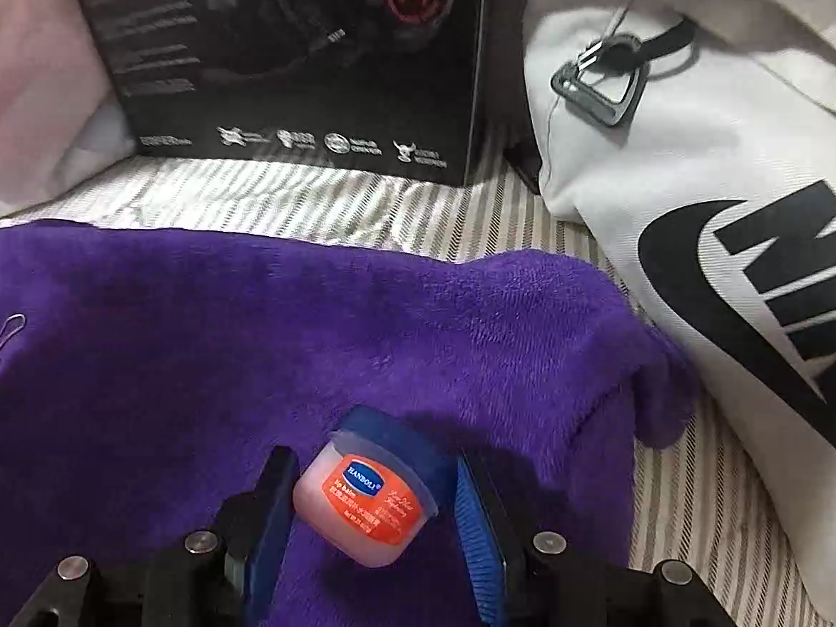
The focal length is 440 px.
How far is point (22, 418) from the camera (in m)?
0.147
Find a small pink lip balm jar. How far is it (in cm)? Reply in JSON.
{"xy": [379, 478], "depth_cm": 10.4}
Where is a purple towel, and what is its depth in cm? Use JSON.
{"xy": [165, 356], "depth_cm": 15.6}
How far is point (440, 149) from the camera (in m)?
0.191
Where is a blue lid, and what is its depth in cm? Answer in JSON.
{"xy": [364, 421], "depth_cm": 11.2}
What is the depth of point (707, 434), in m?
0.134
